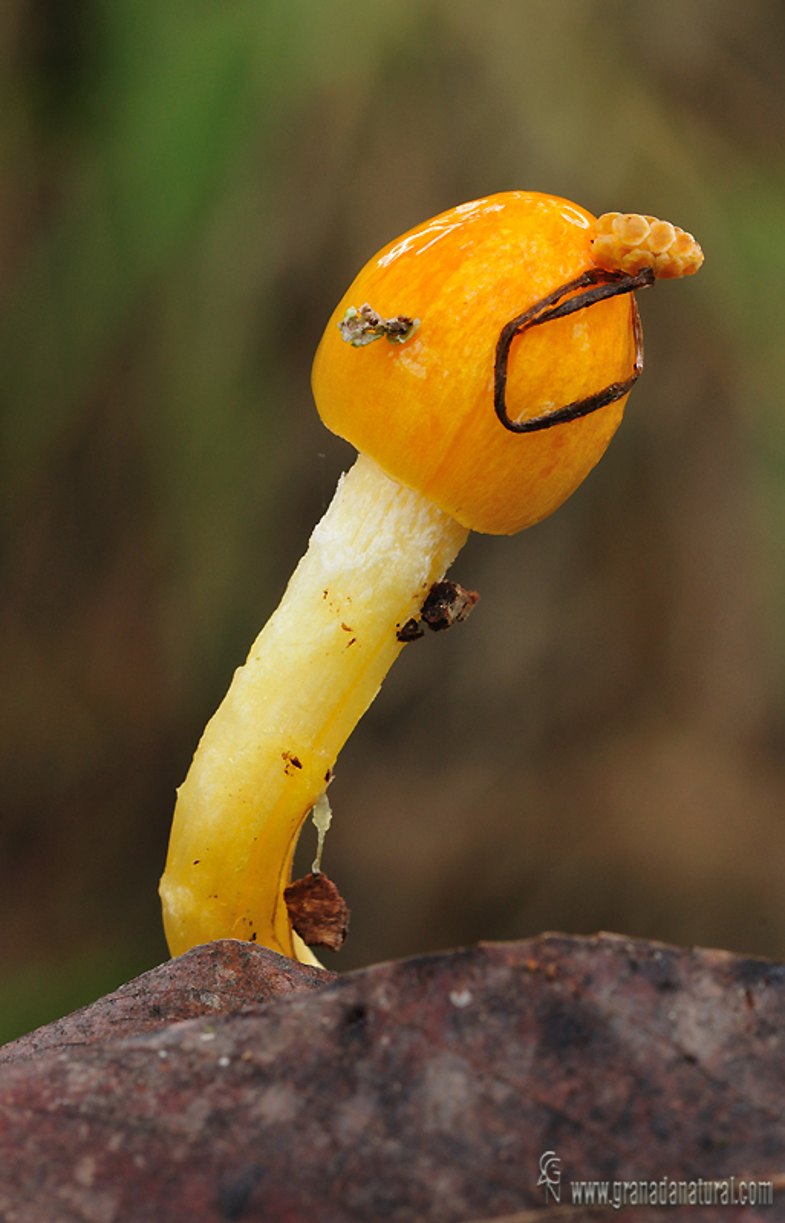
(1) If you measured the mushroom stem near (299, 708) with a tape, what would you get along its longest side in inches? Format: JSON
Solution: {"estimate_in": 0.9}
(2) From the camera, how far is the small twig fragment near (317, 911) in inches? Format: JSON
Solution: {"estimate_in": 2.4}
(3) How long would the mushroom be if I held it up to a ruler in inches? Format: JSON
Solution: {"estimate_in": 1.4}
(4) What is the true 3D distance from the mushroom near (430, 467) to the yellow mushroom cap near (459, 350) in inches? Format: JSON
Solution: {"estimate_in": 0.2}
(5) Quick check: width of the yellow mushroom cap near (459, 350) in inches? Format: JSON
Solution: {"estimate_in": 0.5}
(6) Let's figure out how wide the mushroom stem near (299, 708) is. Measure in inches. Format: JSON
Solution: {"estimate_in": 0.2}
